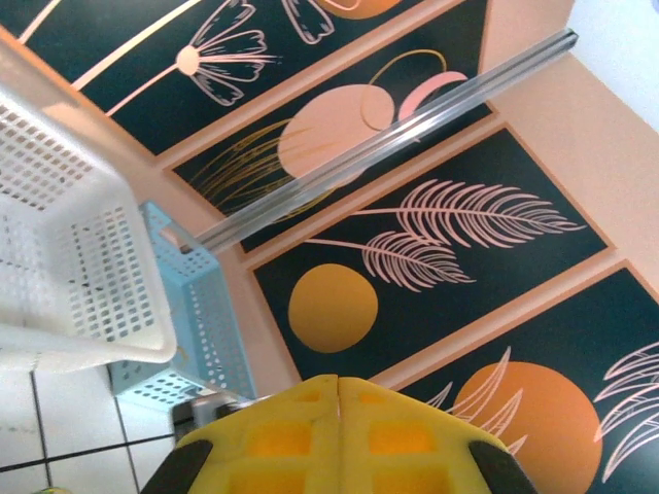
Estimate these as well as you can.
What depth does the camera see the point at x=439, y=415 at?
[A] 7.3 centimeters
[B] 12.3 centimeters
[A]
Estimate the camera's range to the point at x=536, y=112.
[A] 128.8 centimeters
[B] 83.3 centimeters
[B]
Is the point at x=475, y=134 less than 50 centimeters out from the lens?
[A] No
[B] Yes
[A]
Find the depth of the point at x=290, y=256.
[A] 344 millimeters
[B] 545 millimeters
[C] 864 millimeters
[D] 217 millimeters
[C]
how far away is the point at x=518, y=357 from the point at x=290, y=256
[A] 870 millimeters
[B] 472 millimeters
[B]
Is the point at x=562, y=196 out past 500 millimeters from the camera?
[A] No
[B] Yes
[B]
